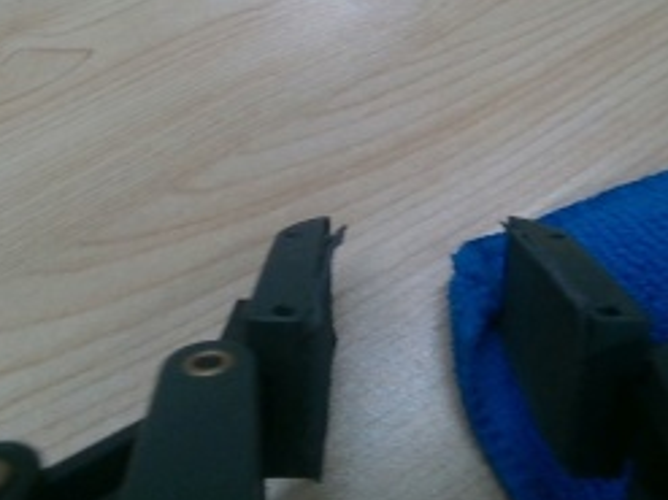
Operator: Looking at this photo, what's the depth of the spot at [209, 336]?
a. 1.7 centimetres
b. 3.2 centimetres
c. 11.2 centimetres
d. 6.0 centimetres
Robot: c. 11.2 centimetres
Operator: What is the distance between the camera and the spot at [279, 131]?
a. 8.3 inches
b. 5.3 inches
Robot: b. 5.3 inches
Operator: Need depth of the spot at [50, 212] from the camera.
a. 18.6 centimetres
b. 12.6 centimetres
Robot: b. 12.6 centimetres
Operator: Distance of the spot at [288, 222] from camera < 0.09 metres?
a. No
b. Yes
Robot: a. No
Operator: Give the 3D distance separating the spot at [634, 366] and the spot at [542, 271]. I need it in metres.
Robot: 0.017 metres
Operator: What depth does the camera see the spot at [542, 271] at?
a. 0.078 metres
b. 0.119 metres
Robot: a. 0.078 metres
